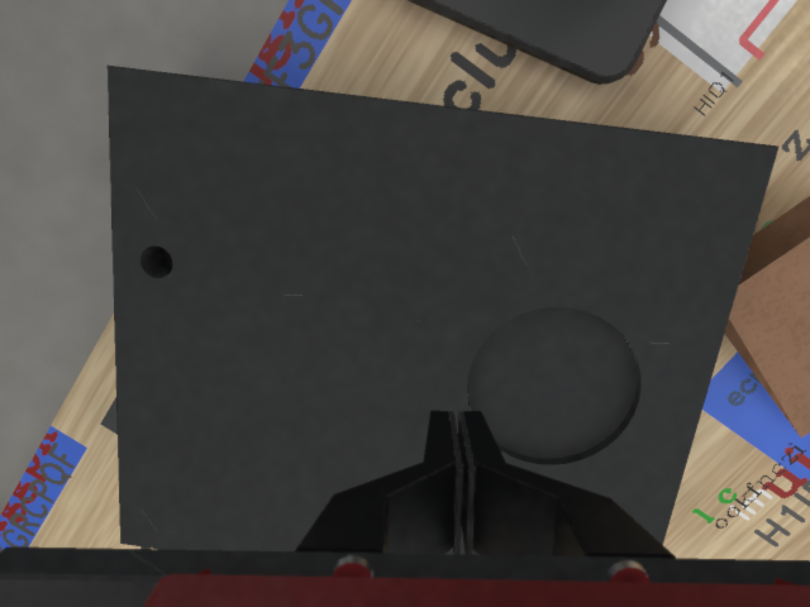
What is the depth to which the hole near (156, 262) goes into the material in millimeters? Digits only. 15
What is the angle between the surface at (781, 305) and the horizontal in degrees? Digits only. 17
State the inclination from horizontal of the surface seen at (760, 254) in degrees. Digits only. 90
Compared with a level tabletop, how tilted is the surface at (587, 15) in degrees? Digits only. 0
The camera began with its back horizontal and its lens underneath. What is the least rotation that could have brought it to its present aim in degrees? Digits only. 16
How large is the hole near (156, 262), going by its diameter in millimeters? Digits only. 10
